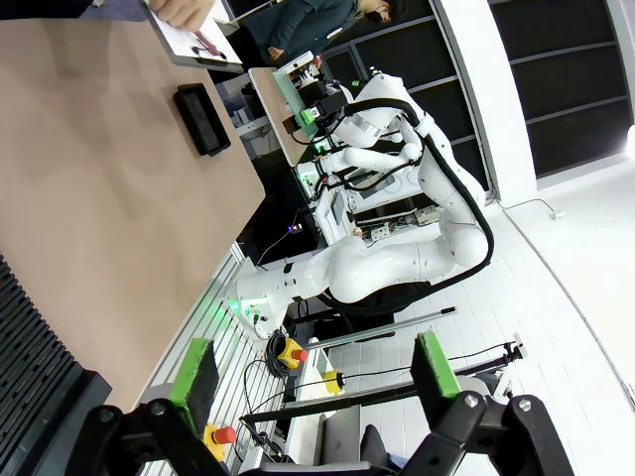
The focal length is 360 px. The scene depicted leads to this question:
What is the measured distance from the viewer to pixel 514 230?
13.377ft

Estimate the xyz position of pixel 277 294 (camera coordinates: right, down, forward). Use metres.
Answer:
(-0.112, 0.144, 1.015)

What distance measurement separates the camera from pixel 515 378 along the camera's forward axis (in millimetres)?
2440

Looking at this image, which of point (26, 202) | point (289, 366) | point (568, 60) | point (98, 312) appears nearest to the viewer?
point (26, 202)

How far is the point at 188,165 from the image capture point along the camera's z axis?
2.424ft

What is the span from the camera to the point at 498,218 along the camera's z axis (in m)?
4.47

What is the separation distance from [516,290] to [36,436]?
148.73 inches

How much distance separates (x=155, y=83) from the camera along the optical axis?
2.255 ft

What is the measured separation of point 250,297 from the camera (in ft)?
3.35

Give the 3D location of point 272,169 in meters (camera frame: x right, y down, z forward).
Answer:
(-0.322, -0.541, 2.567)

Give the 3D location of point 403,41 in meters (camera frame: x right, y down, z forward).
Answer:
(1.084, -2.535, 3.933)

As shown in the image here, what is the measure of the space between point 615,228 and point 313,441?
4.05 m

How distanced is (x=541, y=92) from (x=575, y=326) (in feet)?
10.73

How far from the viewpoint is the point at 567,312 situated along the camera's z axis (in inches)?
104.23

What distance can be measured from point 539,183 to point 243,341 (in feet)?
16.95

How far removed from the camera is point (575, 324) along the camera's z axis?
2.49 metres

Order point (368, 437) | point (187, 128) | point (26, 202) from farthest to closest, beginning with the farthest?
point (368, 437) > point (187, 128) > point (26, 202)

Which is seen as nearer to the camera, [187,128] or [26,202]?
[26,202]

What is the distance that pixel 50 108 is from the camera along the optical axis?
40.1 cm

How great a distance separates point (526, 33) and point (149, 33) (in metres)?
4.81

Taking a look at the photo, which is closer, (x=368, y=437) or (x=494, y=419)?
(x=494, y=419)

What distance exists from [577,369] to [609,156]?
4.06 meters

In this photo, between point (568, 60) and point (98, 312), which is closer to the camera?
point (98, 312)
